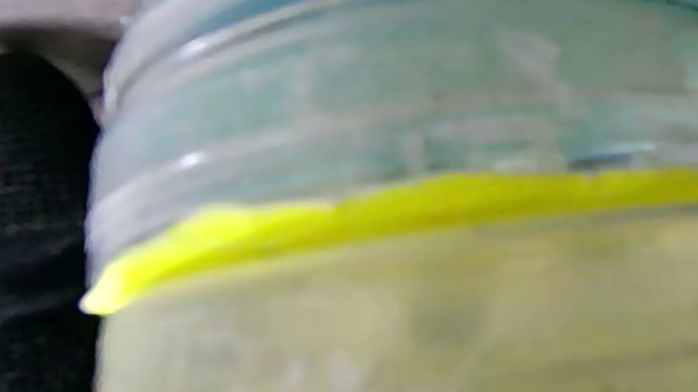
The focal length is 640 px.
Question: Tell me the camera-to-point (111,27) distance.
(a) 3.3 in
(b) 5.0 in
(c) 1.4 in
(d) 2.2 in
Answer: a

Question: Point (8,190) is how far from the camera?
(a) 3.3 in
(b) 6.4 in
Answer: a

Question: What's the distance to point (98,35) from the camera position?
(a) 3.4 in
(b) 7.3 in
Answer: a

